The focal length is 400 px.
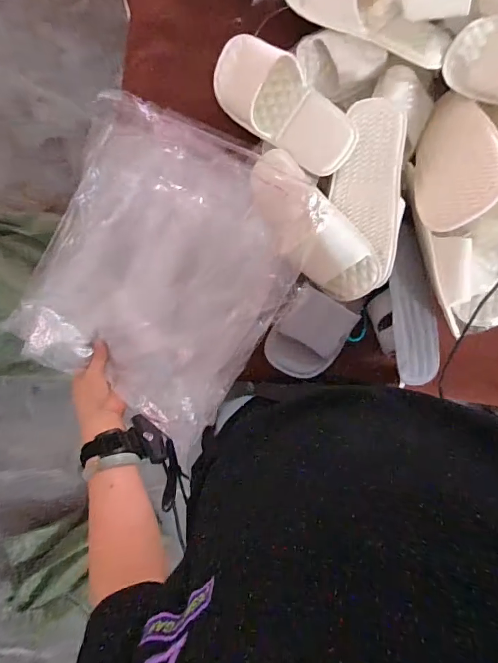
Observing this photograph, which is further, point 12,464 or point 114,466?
point 12,464

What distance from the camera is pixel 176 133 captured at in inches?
20.32

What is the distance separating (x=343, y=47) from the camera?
0.57 m

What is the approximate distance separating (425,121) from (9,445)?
5.242 ft

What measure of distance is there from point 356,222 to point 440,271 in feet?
0.45

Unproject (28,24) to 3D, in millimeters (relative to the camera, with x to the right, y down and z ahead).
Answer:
(-705, -982, 1276)

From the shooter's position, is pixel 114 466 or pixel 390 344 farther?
pixel 390 344

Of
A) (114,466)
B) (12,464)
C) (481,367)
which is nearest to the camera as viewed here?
(114,466)

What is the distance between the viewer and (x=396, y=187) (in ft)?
1.79

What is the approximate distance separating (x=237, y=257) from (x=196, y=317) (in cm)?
10.3

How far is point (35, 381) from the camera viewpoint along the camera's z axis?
1.43m

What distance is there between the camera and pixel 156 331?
1.871 feet

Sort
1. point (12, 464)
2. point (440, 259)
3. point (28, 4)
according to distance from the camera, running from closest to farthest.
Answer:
point (440, 259) < point (28, 4) < point (12, 464)

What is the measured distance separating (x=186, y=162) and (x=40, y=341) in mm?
308

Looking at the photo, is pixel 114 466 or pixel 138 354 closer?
pixel 114 466

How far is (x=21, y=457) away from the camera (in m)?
1.50

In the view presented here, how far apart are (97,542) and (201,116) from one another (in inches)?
23.89

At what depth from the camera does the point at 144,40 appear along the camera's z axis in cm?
60.2

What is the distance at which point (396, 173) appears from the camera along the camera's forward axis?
1.771 ft

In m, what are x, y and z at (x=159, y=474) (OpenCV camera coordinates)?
(-0.119, 0.190, 0.531)

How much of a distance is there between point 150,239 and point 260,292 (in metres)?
0.17

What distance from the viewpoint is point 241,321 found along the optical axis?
1.875ft

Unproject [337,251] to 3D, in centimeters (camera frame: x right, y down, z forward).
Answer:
(12.3, -11.1, 55.4)
